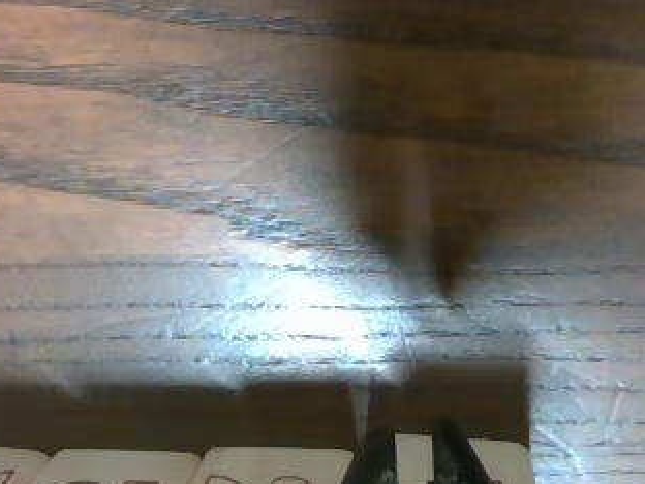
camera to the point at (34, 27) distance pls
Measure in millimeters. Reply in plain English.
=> From the lens, the point at (34, 27) is about 109mm away.
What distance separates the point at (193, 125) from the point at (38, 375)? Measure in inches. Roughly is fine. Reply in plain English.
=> The distance separating the point at (193, 125) and the point at (38, 375) is roughly 2in.
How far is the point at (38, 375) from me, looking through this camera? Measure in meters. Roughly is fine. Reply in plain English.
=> The estimated depth of the point at (38, 375) from the camera is 0.13m.
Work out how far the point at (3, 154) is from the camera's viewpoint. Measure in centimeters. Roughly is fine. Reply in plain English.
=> Seen from the camera, the point at (3, 154) lies at a depth of 12cm.
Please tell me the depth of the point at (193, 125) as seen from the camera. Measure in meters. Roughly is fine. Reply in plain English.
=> From the viewpoint of this photo, the point at (193, 125) is 0.11m away.
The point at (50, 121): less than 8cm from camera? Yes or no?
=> No.
